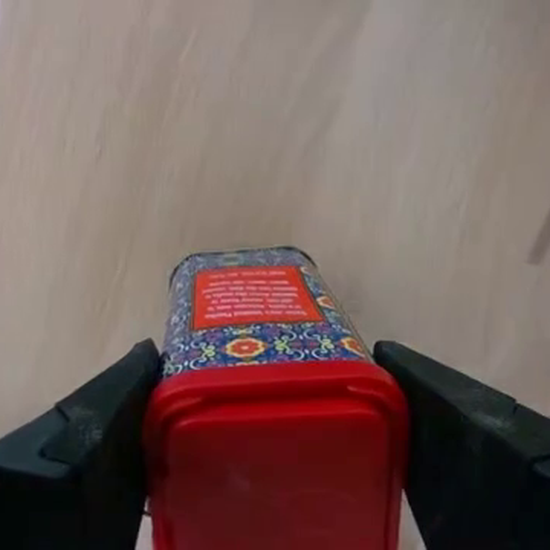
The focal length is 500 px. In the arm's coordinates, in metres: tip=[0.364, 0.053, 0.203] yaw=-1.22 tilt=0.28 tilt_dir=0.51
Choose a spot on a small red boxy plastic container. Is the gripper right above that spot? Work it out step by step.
Small red boxy plastic container: pixel (277, 427)
Where the gripper would land: (273, 365)
Gap right in the image ≈ -0.001 m
Gap up in the image ≈ -0.002 m
Image right, in the arm's axes = (cos(yaw), sin(yaw)) = (cos(-1.22), sin(-1.22)) = (0.344, -0.939)
Image up, in the arm's axes = (-sin(yaw), cos(yaw)) = (0.939, 0.344)
Move = gap right × image right + gap up × image up = -0.001 × (0.344, -0.939) + (-0.002) × (0.939, 0.344) = (-0.002, 0.000) m
Goal = tip + move = (0.364, 0.053) + (-0.002, 0.000) = (0.362, 0.053) m
Length of the move = √((-0.002)² + 0.000²) = 0.002 m
Lined up (within 0.02 m)? 0.002 < 0.02, so yes
